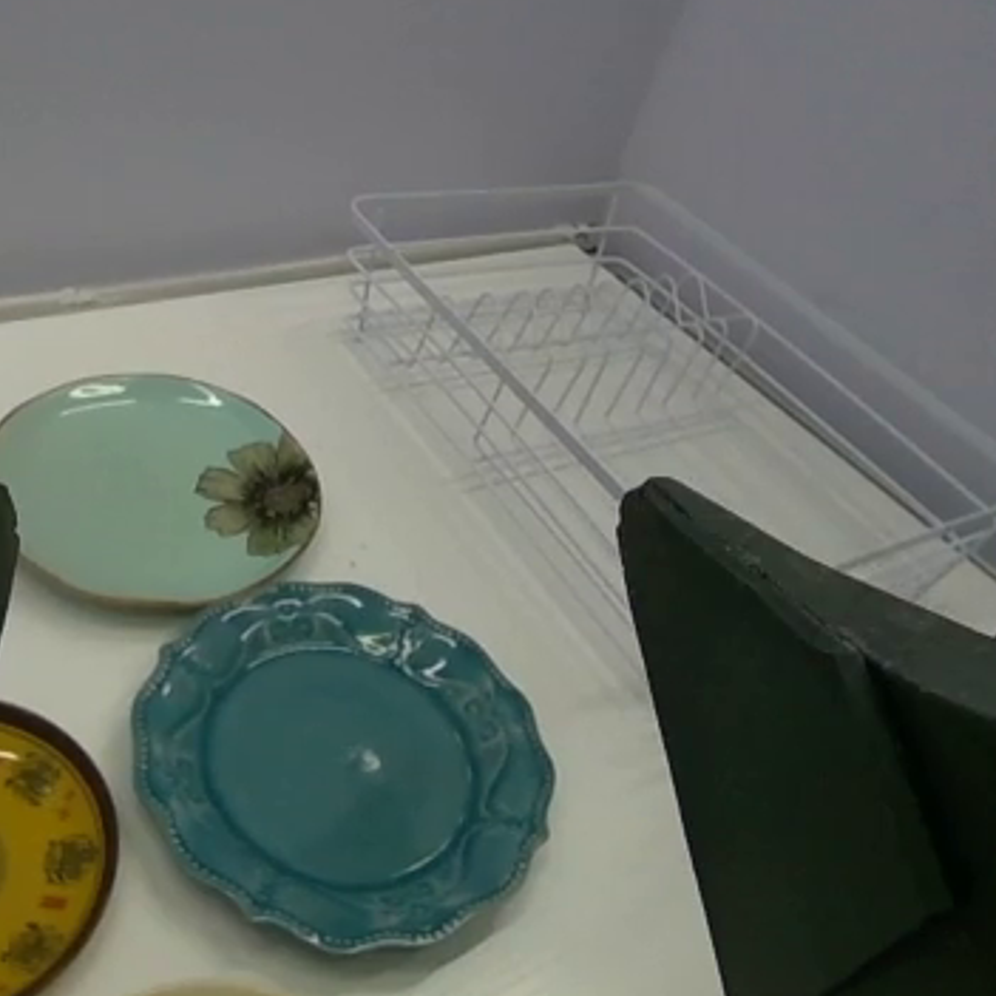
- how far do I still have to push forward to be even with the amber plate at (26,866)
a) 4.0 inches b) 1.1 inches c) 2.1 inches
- c
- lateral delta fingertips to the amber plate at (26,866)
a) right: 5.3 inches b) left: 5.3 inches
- b
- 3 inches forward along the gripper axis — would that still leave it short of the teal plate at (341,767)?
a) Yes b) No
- a
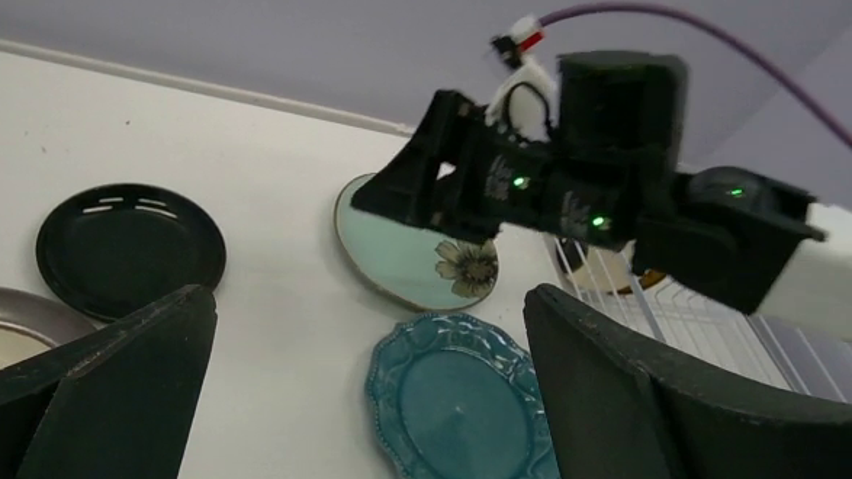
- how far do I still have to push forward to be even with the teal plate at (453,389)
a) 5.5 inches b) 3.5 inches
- a
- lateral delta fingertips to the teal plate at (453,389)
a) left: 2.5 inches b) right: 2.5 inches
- b
